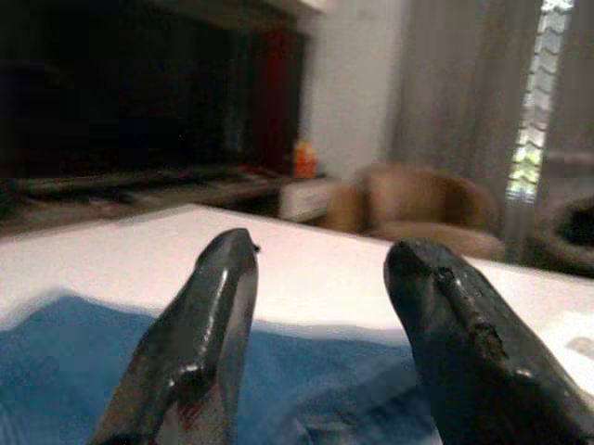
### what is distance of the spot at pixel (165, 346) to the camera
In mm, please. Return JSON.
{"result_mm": 60}

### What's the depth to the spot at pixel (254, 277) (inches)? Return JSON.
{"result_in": 3.9}

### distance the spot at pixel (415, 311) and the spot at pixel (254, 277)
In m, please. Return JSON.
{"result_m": 0.041}

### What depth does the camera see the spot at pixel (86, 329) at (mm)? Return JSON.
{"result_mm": 260}

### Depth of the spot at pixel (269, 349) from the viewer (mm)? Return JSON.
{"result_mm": 266}

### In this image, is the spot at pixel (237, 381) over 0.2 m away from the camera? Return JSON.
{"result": false}

